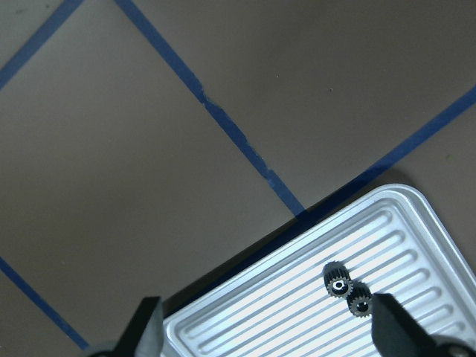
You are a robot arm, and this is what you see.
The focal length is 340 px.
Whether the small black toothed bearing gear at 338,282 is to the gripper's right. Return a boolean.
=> true
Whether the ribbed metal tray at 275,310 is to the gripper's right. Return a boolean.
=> true
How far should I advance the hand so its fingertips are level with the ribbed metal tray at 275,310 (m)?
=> 0.131
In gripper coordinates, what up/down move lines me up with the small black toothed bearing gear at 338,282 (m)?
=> down by 0.037
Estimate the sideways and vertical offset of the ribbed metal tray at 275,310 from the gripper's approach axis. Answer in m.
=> right by 0.018, down by 0.068
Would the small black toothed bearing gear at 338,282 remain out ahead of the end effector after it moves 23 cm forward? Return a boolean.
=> false
